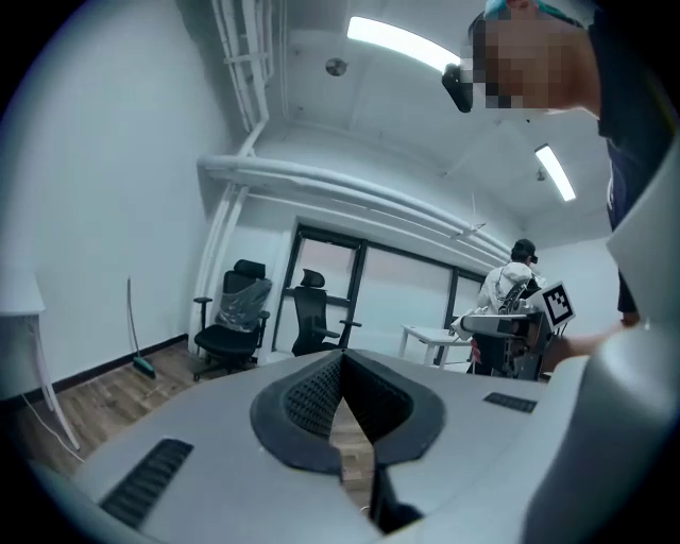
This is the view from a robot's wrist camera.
Seen from the camera, the point at 456,278 lies at a depth of 2.46 meters.
Of the two, the point at 411,322 and the point at 304,284, the farther is the point at 411,322.
The 3D distance between the point at 456,278 and the point at 386,340 comes to 1.63 meters.
